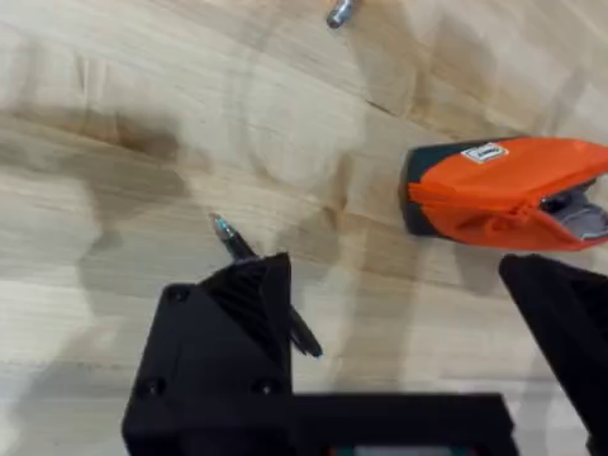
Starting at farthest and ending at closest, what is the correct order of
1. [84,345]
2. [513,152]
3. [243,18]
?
[513,152] → [243,18] → [84,345]

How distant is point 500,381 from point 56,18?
1.744 ft

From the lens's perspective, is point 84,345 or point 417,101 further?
point 417,101

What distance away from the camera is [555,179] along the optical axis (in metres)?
0.37

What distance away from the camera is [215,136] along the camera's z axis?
315 mm

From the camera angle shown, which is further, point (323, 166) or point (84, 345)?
point (323, 166)

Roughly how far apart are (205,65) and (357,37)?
0.13 metres

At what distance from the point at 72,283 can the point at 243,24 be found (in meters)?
0.20

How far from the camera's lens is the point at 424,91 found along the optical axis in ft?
1.35

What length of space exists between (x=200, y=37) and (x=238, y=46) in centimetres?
2.7

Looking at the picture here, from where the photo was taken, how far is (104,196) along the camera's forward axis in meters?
0.28

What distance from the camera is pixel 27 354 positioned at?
0.27 meters

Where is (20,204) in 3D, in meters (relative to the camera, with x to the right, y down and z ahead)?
(-0.160, -0.013, 0.258)

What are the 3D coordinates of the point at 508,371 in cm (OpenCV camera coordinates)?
(23.1, 16.2, 52.5)

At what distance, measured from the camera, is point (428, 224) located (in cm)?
40.3

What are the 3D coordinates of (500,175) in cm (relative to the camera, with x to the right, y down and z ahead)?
(15.6, -4.2, 37.0)

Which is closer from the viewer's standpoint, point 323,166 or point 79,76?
point 79,76

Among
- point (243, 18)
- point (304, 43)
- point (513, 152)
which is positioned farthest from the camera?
point (513, 152)

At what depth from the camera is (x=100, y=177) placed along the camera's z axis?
27.9 cm

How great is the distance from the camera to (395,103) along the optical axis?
0.40 metres

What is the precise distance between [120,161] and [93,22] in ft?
0.27

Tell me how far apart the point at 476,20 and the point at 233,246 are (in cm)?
31.5

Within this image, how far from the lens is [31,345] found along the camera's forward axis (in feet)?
0.88
